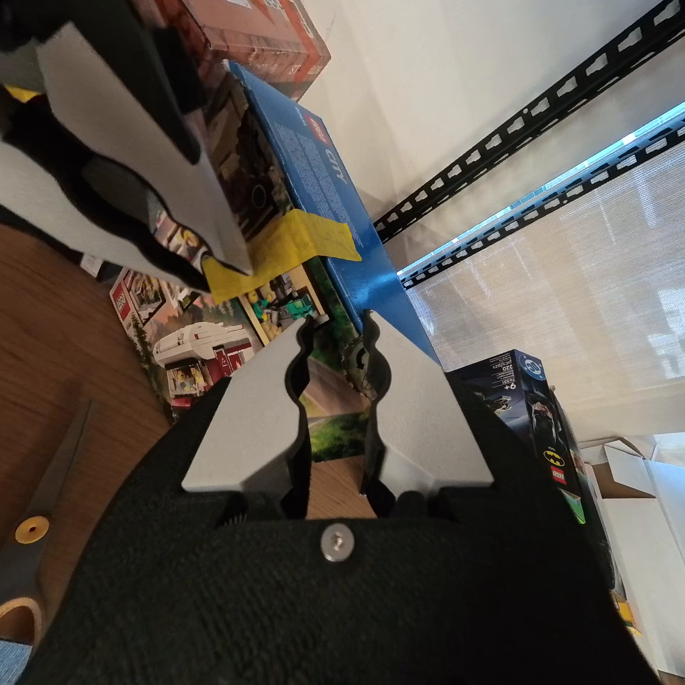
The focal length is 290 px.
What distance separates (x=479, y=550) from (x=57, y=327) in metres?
0.36

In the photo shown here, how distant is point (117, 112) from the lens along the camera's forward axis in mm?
91

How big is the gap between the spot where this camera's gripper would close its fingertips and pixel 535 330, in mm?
624

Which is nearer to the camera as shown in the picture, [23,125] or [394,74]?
[23,125]

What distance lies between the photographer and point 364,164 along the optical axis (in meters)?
0.50

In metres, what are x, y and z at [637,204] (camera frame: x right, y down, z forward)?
(0.443, -0.207, 0.432)

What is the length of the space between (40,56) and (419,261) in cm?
57.1

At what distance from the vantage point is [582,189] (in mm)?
437

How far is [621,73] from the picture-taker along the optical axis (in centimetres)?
33.5

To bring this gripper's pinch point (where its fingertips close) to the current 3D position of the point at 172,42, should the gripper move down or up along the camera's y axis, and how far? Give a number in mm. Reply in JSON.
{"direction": "up", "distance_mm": 89}

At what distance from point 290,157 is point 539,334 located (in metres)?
0.66

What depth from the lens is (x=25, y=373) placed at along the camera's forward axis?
23.8cm

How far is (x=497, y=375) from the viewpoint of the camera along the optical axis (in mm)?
405

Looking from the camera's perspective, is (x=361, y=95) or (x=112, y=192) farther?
(x=361, y=95)

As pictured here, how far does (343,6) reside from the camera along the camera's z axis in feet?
1.25

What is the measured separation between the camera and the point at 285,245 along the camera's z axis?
0.15m

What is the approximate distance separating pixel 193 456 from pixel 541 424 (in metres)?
0.38

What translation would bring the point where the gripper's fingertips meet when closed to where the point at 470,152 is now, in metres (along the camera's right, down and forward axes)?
(0.195, -0.273, 0.281)

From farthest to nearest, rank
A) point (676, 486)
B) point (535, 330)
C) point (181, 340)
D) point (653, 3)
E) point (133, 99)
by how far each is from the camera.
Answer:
point (676, 486) > point (535, 330) > point (653, 3) > point (181, 340) > point (133, 99)

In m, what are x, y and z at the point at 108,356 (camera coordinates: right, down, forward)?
(-0.230, 0.014, 0.282)

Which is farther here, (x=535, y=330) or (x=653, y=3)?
(x=535, y=330)

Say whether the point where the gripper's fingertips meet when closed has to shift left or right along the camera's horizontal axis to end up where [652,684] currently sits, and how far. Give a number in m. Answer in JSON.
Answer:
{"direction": "right", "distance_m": 0.044}

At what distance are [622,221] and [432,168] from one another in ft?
1.00

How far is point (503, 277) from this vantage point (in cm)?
56.3

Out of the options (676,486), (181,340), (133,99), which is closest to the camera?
(133,99)

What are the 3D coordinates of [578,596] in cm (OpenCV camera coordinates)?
(3.9, 4.2, 4.7)

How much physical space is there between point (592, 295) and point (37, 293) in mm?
795
